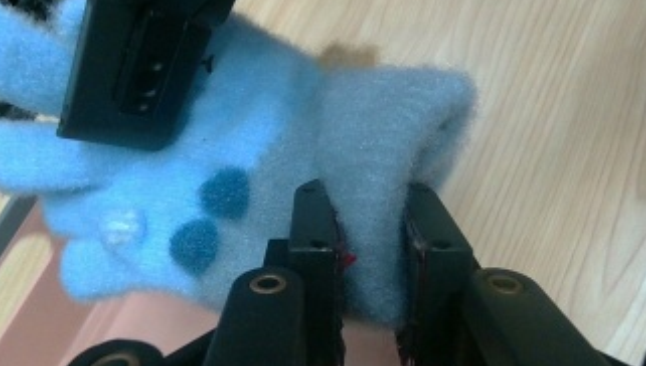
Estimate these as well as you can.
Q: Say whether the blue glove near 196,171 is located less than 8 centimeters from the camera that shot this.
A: No
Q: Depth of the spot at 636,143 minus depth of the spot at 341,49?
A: -9.3 centimeters
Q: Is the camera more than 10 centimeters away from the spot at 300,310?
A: No
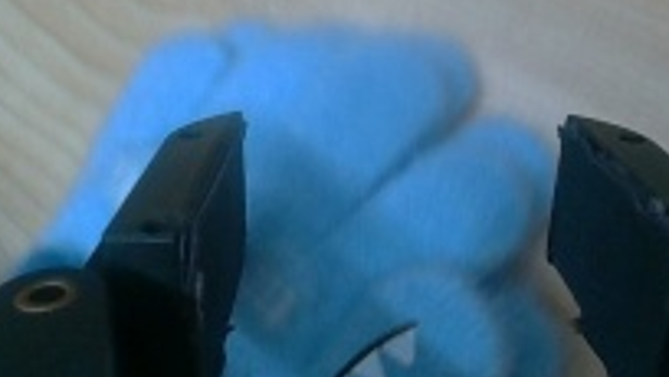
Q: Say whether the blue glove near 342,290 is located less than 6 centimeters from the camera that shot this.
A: No
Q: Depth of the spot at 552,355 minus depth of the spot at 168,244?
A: 3.8 centimeters
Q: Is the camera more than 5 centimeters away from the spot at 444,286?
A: Yes
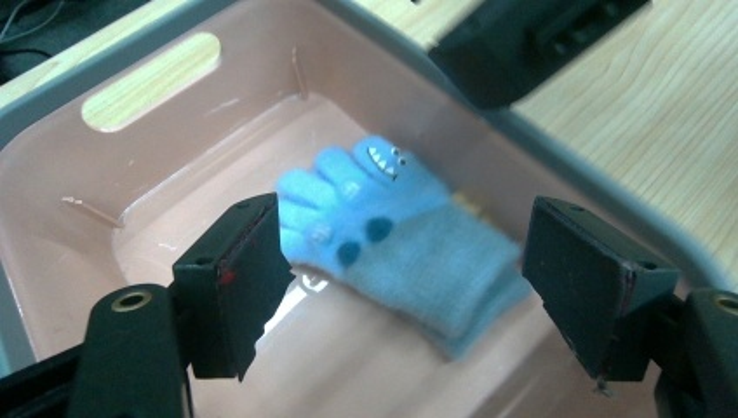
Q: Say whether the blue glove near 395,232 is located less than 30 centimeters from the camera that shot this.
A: Yes
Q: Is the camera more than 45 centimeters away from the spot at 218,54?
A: No
